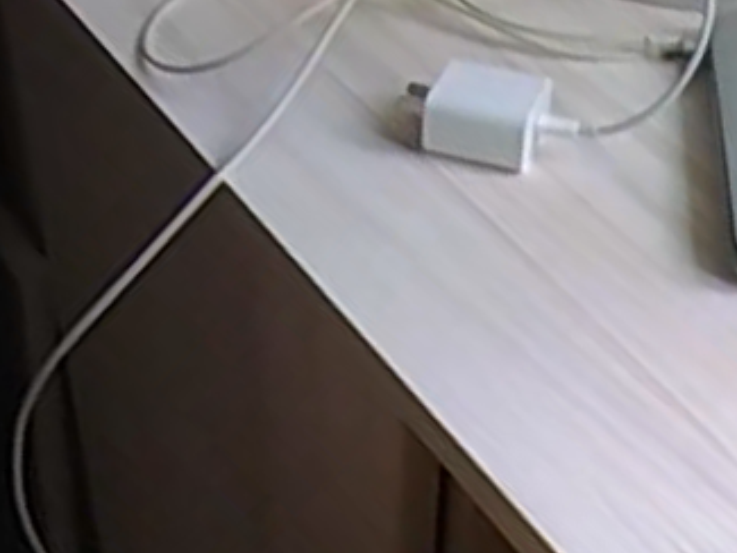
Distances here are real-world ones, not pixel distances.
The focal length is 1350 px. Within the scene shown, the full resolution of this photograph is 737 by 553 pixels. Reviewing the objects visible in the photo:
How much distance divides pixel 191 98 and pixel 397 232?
109mm

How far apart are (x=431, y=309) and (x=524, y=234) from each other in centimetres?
5.1

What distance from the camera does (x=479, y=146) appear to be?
0.541 metres

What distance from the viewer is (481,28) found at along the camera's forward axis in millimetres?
640

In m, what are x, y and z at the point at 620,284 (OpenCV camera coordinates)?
(0.092, 0.003, 0.489)

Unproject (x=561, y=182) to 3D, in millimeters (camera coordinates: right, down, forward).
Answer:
(78, -38, 544)

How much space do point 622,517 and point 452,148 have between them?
0.635 feet

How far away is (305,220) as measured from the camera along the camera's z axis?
1.791 feet

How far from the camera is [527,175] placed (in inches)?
21.50

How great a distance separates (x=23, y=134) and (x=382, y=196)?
402 mm

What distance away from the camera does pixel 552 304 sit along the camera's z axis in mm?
483

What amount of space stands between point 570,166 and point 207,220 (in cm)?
14.7

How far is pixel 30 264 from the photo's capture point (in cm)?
99.4

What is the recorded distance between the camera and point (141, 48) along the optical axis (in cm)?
62.7

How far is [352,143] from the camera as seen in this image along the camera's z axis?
1.838 feet

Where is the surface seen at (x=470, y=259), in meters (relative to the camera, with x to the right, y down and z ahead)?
(0.039, -0.007, 0.514)

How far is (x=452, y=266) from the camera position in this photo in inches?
20.24
